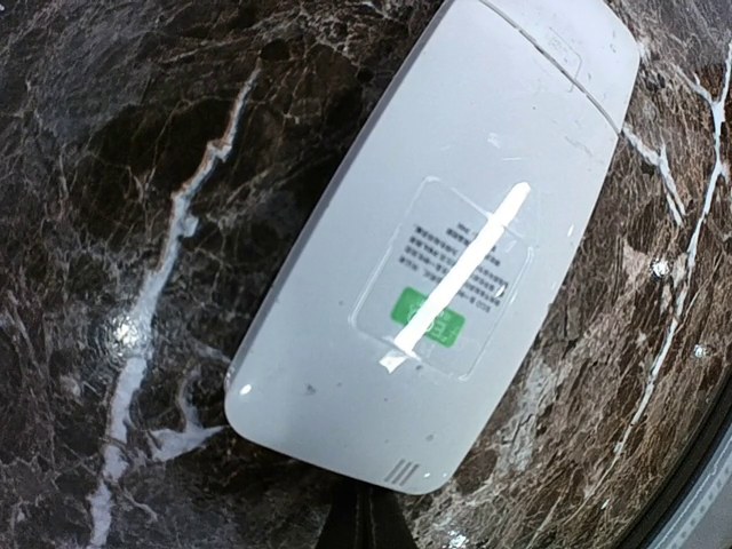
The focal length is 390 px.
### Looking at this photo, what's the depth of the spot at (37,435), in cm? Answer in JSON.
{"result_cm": 7.2}

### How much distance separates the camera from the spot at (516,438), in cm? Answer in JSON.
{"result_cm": 10.5}

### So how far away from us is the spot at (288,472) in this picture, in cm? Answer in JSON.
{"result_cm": 9.0}

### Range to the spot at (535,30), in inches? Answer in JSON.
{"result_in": 2.8}

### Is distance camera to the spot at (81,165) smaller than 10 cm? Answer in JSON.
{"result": true}

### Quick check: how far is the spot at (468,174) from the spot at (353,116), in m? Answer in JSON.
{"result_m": 0.029}

